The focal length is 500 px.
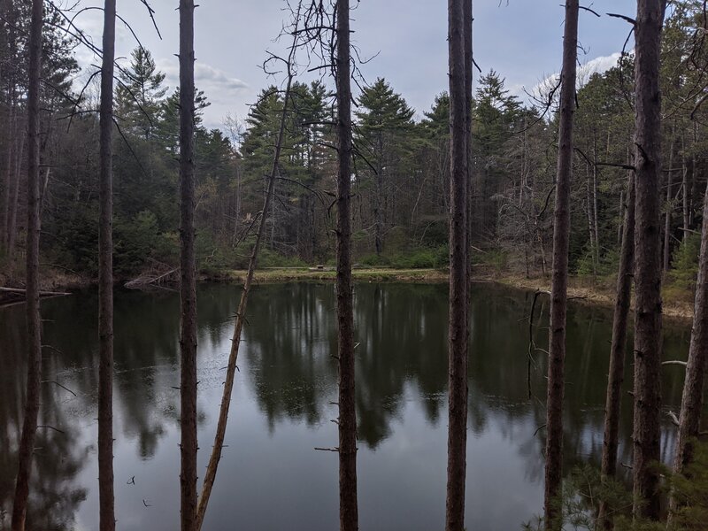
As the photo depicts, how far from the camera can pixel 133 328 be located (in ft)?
60.7

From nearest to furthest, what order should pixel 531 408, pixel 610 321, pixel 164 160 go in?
pixel 531 408
pixel 610 321
pixel 164 160

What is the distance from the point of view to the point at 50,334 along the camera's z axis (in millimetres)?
16578

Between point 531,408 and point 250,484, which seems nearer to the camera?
point 250,484

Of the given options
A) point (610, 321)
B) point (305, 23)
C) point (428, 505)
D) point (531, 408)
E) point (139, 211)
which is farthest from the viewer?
point (139, 211)

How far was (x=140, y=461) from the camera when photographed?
8727 mm

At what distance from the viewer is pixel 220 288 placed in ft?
93.1

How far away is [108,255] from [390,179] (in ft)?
114

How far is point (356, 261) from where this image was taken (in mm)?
36625

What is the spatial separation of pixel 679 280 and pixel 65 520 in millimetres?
20219

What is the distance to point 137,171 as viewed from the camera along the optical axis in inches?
1271

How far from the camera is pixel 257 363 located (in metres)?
14.6

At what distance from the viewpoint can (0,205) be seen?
24.1 meters

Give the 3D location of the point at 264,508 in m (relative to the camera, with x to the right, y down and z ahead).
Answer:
(-1.37, 3.72, 7.60)

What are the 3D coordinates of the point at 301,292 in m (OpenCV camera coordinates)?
(-2.94, 1.51, 27.73)

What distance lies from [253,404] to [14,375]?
6.08 m

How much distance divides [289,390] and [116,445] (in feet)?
13.7

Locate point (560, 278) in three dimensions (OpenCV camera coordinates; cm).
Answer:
(221, 14, 531)

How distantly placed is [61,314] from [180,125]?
1867 cm

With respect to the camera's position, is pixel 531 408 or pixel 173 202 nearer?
pixel 531 408

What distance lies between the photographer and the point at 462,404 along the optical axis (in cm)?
483

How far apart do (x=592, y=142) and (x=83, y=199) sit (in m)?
28.8

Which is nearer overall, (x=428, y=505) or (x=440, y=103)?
(x=428, y=505)
